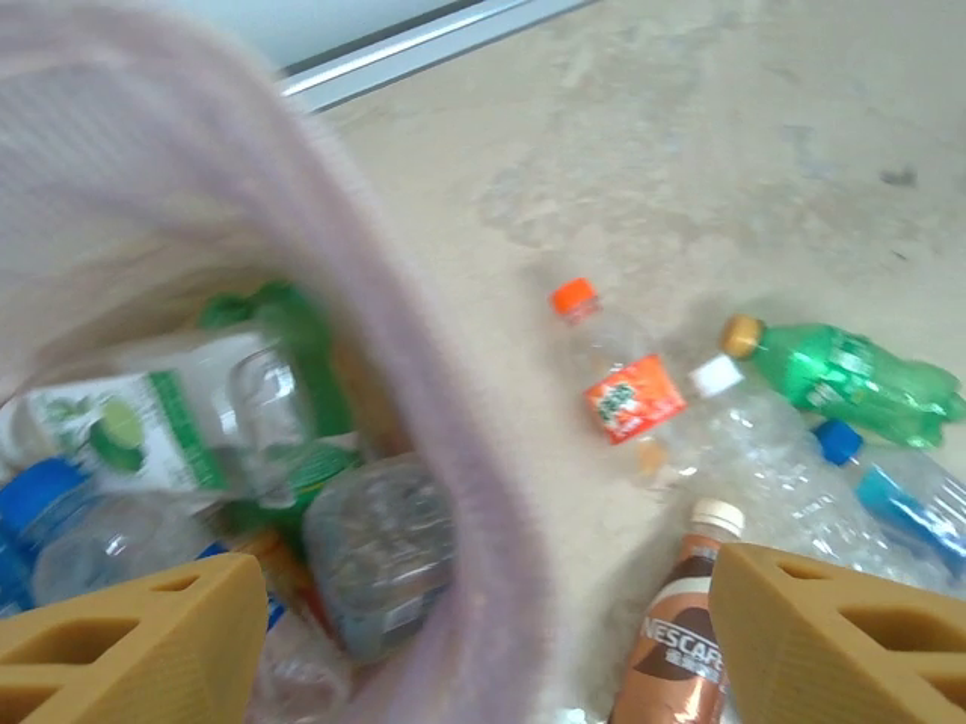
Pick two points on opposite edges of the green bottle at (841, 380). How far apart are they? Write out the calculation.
Real size ~ 5.8 cm
Edge pixels: (828, 416), (857, 337)
Size in the image = sqrt((857 - 828)**2 + (416 - 337)**2) = 84 px
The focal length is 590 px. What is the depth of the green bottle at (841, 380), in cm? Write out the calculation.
Distance = focal length * real size / size in the image = 590 * 5.8 / 84 = 40.7 cm
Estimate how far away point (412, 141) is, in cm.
48.4
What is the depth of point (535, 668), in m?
0.119
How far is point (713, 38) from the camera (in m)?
0.524
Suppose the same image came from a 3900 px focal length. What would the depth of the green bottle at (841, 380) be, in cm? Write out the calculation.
Distance = focal length * real size / size in the image = 3900 * 5.8 / 84 = 269.3 cm
